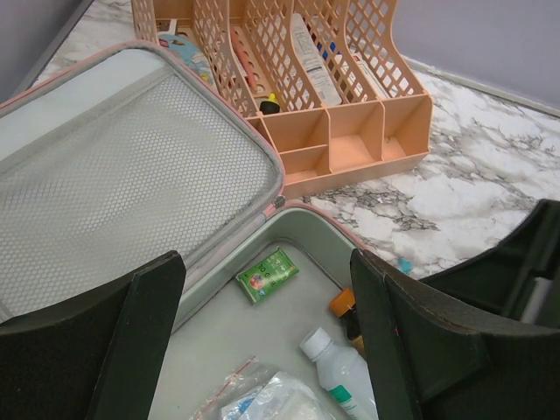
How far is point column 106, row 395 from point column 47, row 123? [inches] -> Just about 11.1in.
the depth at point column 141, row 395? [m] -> Roughly 0.103m from the viewpoint.
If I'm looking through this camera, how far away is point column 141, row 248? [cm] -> Roughly 26.9cm.
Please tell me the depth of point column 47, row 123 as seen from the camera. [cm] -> Maybe 28.6cm.
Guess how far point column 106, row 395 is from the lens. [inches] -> Close to 3.2in.
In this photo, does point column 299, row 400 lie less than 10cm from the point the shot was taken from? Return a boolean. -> false
